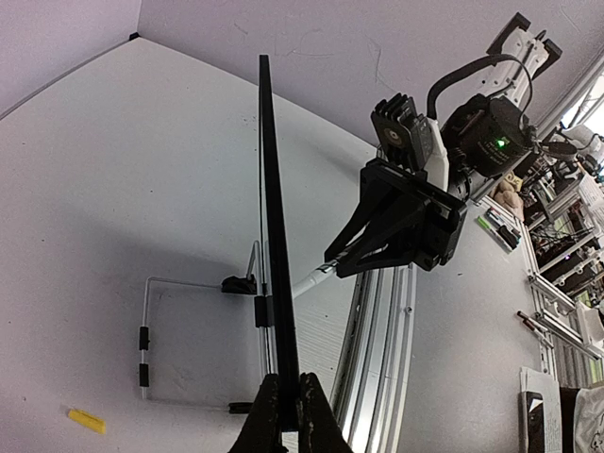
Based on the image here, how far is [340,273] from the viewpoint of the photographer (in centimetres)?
23.5

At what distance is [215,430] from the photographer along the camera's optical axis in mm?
297

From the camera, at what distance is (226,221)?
473 millimetres

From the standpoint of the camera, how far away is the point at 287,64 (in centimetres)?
71.9

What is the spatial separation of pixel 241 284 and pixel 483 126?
33.2cm

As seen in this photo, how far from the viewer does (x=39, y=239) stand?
335 mm

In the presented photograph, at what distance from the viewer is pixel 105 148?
46.1 cm

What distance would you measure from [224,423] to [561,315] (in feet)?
3.039

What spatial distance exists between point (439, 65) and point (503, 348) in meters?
0.630

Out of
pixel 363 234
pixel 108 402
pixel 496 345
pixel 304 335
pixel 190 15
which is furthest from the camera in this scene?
pixel 190 15

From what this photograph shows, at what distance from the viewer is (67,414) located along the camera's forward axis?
0.787 feet

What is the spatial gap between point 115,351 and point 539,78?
945 millimetres

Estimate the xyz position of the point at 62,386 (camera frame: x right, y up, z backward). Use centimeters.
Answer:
(-25.2, -18.1, -25.5)

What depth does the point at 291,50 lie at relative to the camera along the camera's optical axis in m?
0.693

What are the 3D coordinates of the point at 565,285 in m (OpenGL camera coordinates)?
(1.820, -0.434, -1.586)

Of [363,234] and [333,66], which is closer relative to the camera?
[363,234]

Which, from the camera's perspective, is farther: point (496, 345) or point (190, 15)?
point (190, 15)

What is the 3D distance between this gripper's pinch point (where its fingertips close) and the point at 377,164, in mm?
220

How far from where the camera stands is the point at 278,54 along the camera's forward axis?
0.707m

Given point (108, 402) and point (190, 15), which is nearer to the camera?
point (108, 402)

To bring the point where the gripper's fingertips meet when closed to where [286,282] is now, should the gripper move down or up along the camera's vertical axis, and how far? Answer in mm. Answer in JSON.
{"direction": "up", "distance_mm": 34}

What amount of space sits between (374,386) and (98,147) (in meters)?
0.558

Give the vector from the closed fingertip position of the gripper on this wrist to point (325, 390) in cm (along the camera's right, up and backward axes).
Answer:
(4.0, -16.5, -27.8)

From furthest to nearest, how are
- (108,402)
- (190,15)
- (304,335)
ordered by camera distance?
1. (190,15)
2. (304,335)
3. (108,402)

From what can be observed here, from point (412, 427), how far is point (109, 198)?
1.790 ft

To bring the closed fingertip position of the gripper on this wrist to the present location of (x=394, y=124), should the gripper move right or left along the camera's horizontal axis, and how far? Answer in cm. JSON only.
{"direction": "right", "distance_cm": 6.5}

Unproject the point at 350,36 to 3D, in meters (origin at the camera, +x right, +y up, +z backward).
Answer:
(0.128, 0.415, -0.637)
